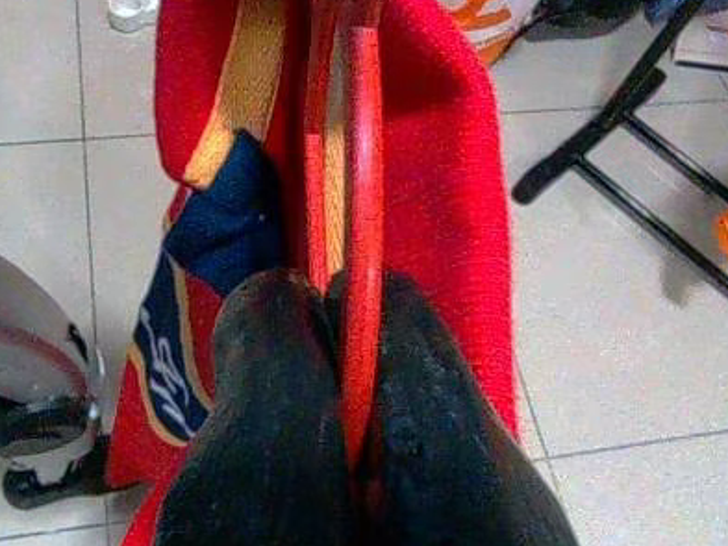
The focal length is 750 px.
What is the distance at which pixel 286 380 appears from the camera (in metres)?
0.07

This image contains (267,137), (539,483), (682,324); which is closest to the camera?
(539,483)

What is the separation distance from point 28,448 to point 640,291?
823 mm

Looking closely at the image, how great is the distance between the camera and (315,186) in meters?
0.13

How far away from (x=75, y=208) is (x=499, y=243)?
0.97 meters

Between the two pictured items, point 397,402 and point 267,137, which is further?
point 267,137

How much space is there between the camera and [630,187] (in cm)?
115.2

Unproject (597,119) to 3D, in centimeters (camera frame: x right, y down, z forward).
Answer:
(34.1, -22.8, 115.0)

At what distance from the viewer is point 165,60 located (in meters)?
0.15

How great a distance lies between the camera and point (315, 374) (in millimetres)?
68

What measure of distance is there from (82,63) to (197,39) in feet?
3.55

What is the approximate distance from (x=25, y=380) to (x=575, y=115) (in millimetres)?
947

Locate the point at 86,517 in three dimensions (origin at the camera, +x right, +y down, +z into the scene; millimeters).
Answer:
(-318, 280, 826)

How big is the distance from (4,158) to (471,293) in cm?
105.2

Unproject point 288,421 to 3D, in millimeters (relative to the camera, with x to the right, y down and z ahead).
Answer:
(-6, 12, 62)

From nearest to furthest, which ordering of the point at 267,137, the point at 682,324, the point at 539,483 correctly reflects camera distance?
the point at 539,483 < the point at 267,137 < the point at 682,324

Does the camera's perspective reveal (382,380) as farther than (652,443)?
No

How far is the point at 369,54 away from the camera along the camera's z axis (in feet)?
0.24

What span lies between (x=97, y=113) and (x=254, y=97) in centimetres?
101.9

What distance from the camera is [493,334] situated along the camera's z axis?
0.12 metres

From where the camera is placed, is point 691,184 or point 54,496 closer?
point 54,496

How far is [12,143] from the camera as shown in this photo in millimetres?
1024

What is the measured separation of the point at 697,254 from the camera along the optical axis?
110.8cm
